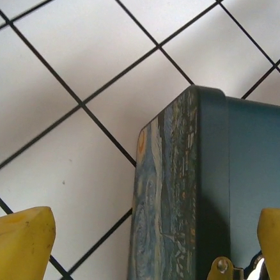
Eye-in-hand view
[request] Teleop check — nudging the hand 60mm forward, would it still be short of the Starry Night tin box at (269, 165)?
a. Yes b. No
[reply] b. No
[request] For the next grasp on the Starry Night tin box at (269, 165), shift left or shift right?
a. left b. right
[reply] b. right
